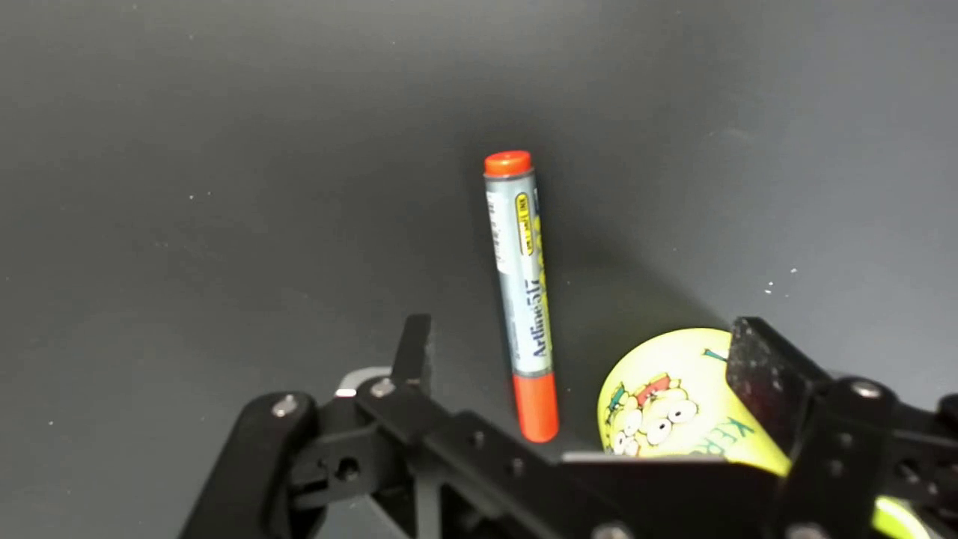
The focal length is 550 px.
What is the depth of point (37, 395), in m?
0.268
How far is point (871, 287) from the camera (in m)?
0.232
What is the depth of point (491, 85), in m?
0.207
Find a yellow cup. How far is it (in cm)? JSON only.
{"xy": [666, 412], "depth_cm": 20.2}
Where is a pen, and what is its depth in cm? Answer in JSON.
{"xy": [528, 292], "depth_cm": 21.9}
